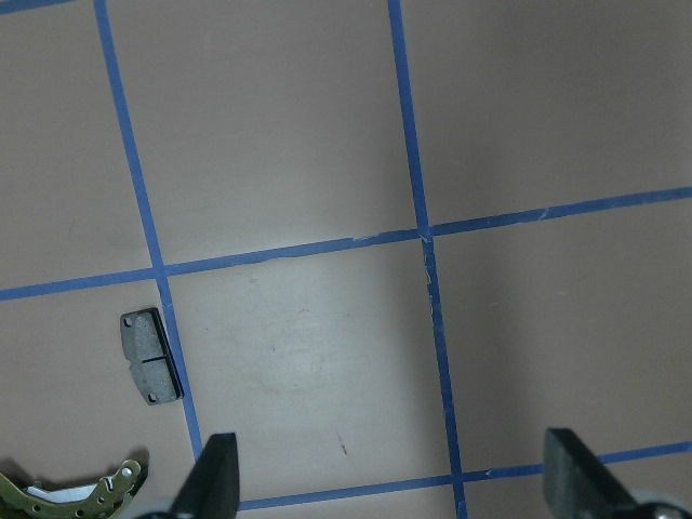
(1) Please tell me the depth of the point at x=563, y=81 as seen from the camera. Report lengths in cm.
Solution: 41.6 centimetres or so.
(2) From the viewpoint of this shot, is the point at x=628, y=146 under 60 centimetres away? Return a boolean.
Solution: true
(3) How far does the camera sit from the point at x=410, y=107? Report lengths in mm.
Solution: It's 422 millimetres away.
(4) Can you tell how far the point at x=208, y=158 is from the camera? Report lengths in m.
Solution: Looks like 0.433 metres.
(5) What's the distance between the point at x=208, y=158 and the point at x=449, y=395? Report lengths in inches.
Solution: Close to 12.0 inches.
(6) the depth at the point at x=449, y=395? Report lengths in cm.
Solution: It's 46.5 centimetres away.
